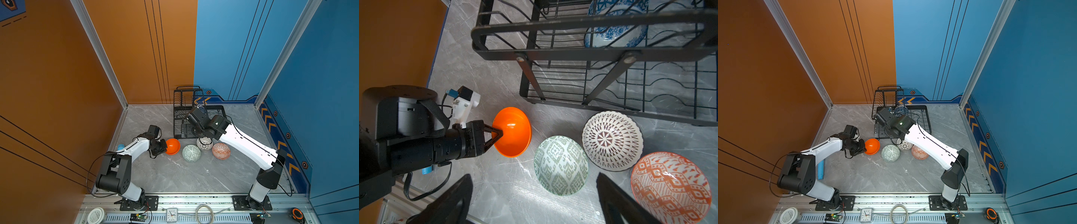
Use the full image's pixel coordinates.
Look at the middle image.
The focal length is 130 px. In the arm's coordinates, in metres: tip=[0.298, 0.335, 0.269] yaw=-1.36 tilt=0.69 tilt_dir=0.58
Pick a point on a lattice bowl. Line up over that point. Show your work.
Lattice bowl: pixel (612, 140)
Where the gripper would land: (559, 145)
Gap right in the picture ≈ 0.124 m
Gap up in the picture ≈ 0.013 m
Picture right, in the arm's axes = (cos(yaw), sin(yaw)) = (cos(-1.36), sin(-1.36)) = (0.209, -0.978)
Picture up, in the arm's axes = (-sin(yaw), cos(yaw)) = (0.978, 0.209)
Move = gap right × picture right + gap up × picture up = 0.124 × (0.209, -0.978) + 0.013 × (0.978, 0.209) = (0.039, -0.119) m
New position = tip + move = (0.298, 0.335) + (0.039, -0.119) = (0.337, 0.216) m
Length of the move = √(0.039² + (-0.119)²) = 0.125 m
Already lined up (within 0.02 m)? 0.125 ≥ 0.02, so no
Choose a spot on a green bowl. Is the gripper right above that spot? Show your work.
Green bowl: pixel (561, 165)
Where the gripper would land: (559, 145)
Gap right in the picture ≈ 0.003 m
Gap up in the picture ≈ -0.048 m
Picture right, in the arm's axes = (cos(yaw), sin(yaw)) = (cos(-1.36), sin(-1.36)) = (0.209, -0.978)
Picture up, in the arm's axes = (-sin(yaw), cos(yaw)) = (0.978, 0.209)
Move = gap right × picture right + gap up × picture up = 0.003 × (0.209, -0.978) + (-0.048) × (0.978, 0.209) = (-0.046, -0.013) m
New position = tip + move = (0.298, 0.335) + (-0.046, -0.013) = (0.252, 0.322) m
Length of the move = √((-0.046)² + (-0.013)²) = 0.048 m
Lined up (within 0.02 m)? 0.048 ≥ 0.02, so no
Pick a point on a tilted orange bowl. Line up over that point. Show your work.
Tilted orange bowl: pixel (512, 131)
Where the gripper would land: (559, 145)
Gap right in the picture ≈ -0.122 m
Gap up in the picture ≈ 0.032 m
Picture right, in the arm's axes = (cos(yaw), sin(yaw)) = (cos(-1.36), sin(-1.36)) = (0.209, -0.978)
Picture up, in the arm's axes = (-sin(yaw), cos(yaw)) = (0.978, 0.209)
Move = gap right × picture right + gap up × picture up = -0.122 × (0.209, -0.978) + 0.032 × (0.978, 0.209) = (0.006, 0.126) m
New position = tip + move = (0.298, 0.335) + (0.006, 0.126) = (0.304, 0.461) m
Length of the move = √(0.006² + 0.126²) = 0.126 m
Already lined up (within 0.02 m)? 0.126 ≥ 0.02, so no
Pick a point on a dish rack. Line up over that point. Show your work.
Dish rack: pixel (572, 54)
Where the gripper would land: (559, 145)
Gap right in the picture ≈ 0.034 m
Gap up in the picture ≈ 0.098 m
Picture right, in the arm's axes = (cos(yaw), sin(yaw)) = (cos(-1.36), sin(-1.36)) = (0.209, -0.978)
Picture up, in the arm's axes = (-sin(yaw), cos(yaw)) = (0.978, 0.209)
Move = gap right × picture right + gap up × picture up = 0.034 × (0.209, -0.978) + 0.098 × (0.978, 0.209) = (0.103, -0.013) m
New position = tip + move = (0.298, 0.335) + (0.103, -0.013) = (0.401, 0.322) m
Length of the move = √(0.103² + (-0.013)²) = 0.104 m
Already lined up (within 0.02 m)? 0.104 ≥ 0.02, so no
